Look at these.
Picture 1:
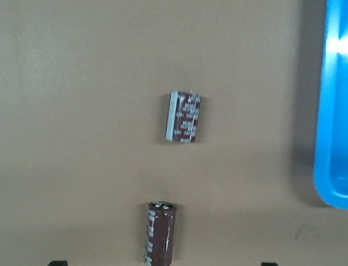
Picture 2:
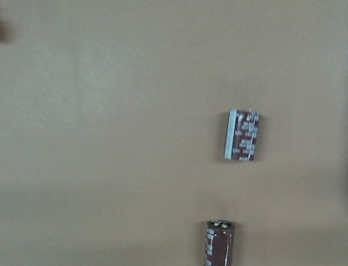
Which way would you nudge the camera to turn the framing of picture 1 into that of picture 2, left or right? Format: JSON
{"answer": "left"}
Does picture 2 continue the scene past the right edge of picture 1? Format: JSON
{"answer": "no"}
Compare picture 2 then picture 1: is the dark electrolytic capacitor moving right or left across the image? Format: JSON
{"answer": "left"}
